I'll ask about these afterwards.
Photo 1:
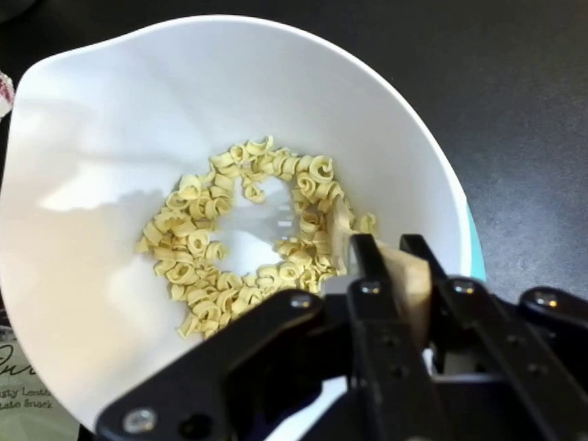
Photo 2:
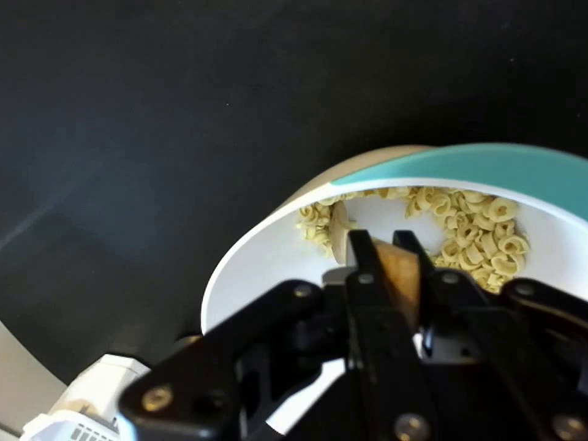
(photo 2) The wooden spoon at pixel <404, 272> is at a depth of fourteen centimetres.
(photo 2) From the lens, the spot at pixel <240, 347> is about ten centimetres away.
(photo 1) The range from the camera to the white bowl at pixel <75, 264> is thirty-six centimetres.
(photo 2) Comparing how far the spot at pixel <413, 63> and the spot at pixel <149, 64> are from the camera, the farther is the spot at pixel <149, 64>.
